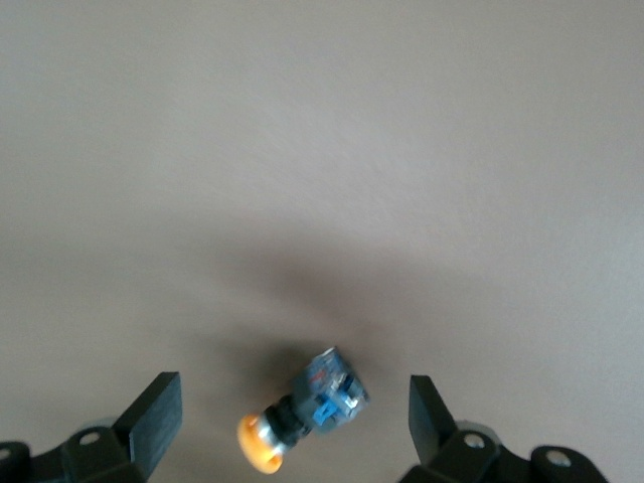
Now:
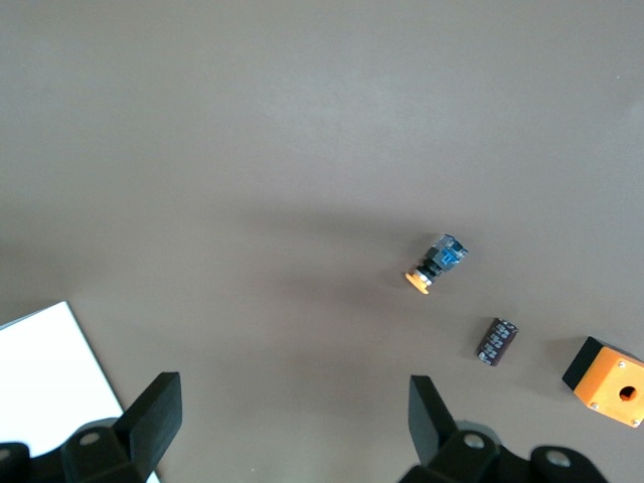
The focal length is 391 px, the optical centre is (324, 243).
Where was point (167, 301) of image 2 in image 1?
out of view
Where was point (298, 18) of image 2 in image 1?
out of view
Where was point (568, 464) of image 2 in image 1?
on the gripper
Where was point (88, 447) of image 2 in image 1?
on the gripper
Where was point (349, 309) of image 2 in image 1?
hidden
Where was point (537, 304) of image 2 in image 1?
out of view
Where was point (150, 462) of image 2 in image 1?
on the gripper
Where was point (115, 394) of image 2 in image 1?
out of view
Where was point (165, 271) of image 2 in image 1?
out of view
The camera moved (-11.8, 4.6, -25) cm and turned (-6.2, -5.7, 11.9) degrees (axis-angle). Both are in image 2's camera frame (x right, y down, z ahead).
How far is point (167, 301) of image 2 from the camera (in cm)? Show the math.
Same point in image 1: out of view, so can't triangulate
Estimated depth ≈ 57.5 cm
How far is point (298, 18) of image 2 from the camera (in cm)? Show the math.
Same point in image 1: out of view, so can't triangulate
Estimated depth ≈ 47.9 cm
